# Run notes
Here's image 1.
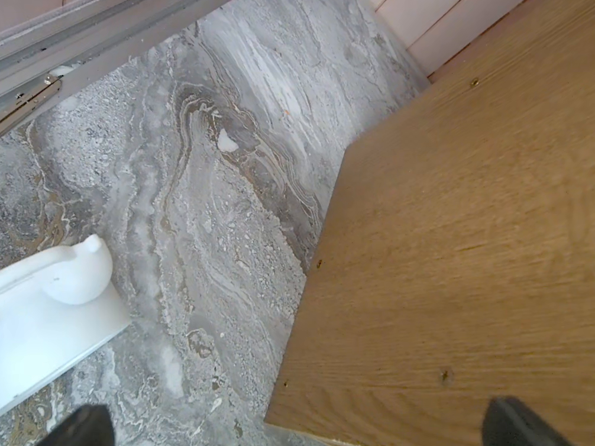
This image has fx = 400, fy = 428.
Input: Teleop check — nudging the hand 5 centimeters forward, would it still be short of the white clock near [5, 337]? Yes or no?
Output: yes
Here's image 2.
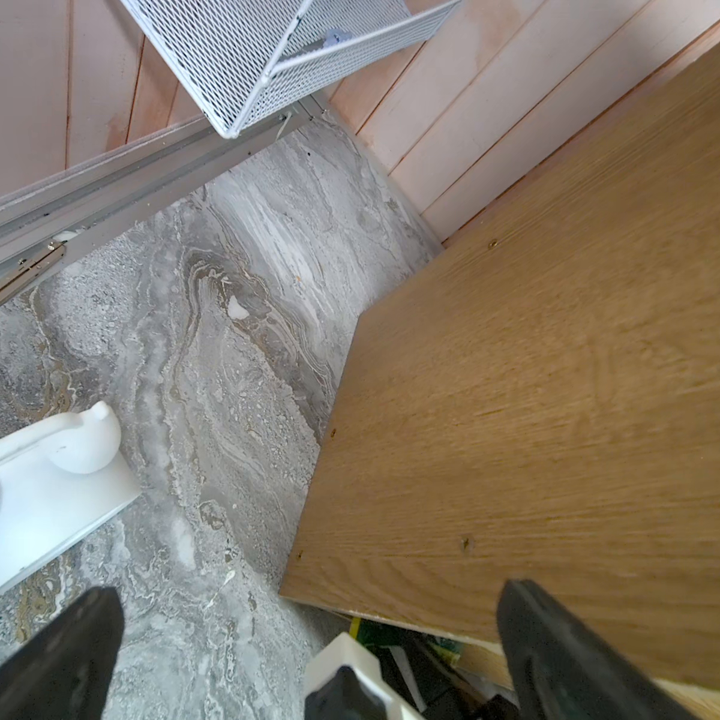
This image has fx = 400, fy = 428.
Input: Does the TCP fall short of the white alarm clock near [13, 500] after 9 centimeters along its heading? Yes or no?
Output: no
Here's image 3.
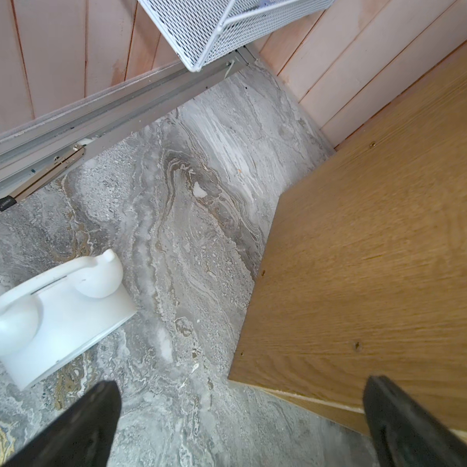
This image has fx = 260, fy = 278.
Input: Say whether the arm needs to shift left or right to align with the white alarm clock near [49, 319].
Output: left
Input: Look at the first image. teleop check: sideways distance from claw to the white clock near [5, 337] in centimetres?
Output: 12.4 centimeters left
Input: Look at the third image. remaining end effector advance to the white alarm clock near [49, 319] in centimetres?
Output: 5.9 centimeters
